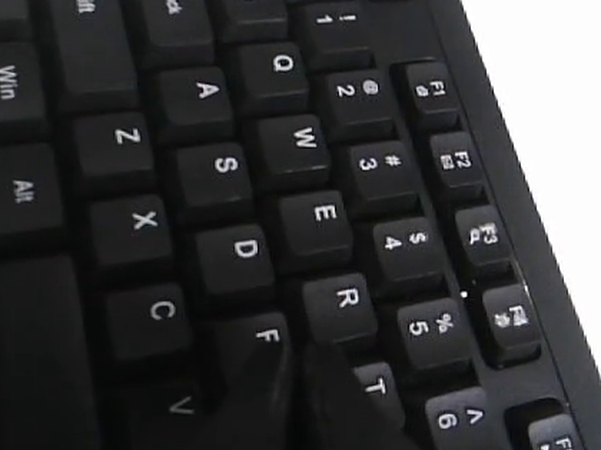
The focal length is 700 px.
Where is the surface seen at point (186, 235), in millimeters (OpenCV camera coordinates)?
(-23, 2, 143)

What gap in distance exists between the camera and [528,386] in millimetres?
154

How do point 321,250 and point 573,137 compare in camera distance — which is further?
point 573,137

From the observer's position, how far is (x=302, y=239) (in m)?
0.148

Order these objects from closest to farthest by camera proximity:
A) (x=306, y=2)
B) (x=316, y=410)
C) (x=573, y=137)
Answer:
1. (x=316, y=410)
2. (x=306, y=2)
3. (x=573, y=137)

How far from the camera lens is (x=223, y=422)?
87 millimetres

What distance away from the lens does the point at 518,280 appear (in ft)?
0.527

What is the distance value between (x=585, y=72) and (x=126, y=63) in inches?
5.67

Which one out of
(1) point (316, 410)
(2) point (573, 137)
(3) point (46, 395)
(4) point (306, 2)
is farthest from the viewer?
(2) point (573, 137)

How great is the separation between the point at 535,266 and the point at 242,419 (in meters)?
0.099

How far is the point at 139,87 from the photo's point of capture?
6.00 inches

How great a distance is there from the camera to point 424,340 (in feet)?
0.484

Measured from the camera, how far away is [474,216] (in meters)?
0.161

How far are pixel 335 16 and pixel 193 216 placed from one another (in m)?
0.063

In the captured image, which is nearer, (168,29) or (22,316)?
(22,316)

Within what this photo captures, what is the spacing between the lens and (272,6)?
166 mm

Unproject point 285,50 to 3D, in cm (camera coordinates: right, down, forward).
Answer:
(-0.3, -4.0, 16.3)

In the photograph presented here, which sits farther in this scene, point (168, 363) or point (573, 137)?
point (573, 137)

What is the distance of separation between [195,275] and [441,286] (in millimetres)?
55

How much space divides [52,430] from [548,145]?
0.155 m

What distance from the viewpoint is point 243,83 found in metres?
0.157

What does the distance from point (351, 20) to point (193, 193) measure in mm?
61

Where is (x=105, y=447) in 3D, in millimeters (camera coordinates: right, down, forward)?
(-35, 40, 126)
